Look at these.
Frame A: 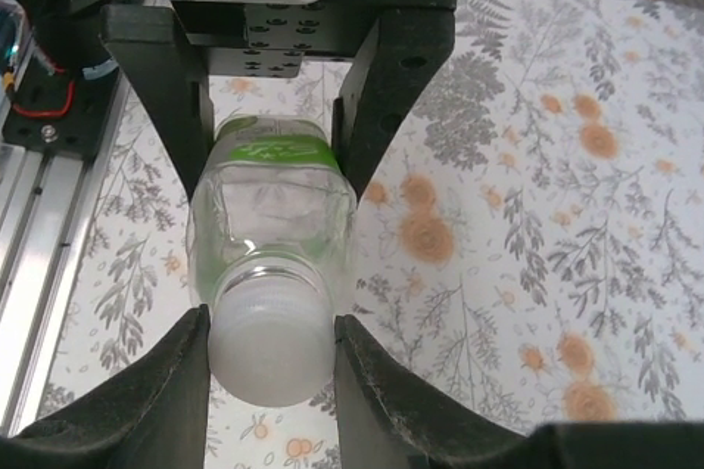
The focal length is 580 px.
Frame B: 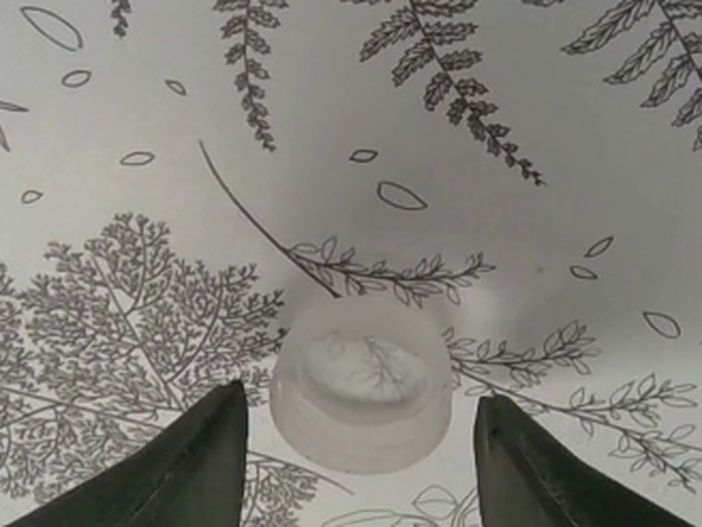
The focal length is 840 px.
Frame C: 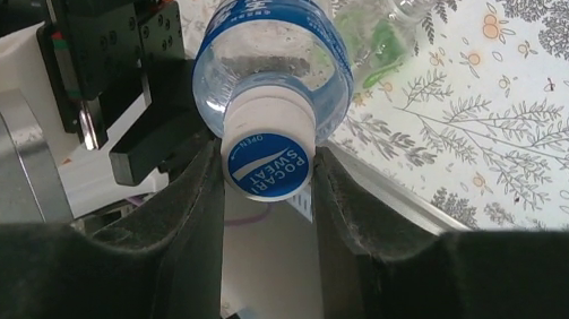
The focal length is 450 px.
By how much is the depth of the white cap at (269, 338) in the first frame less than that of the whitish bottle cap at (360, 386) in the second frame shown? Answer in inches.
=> 0.9
